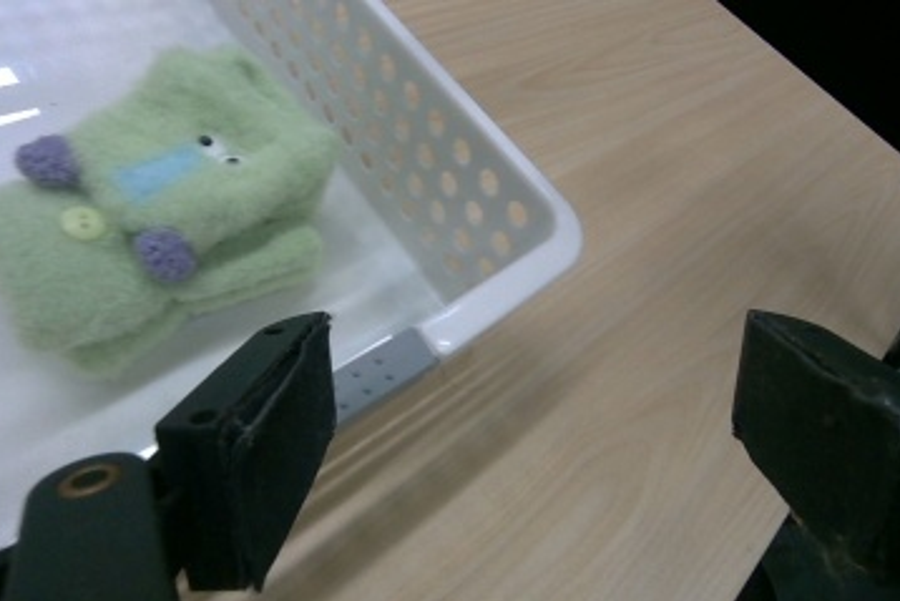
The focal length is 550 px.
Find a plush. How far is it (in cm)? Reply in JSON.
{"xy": [149, 237], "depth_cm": 16.3}
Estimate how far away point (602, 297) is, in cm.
26.5
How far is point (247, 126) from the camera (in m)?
0.19
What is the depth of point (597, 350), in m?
0.25
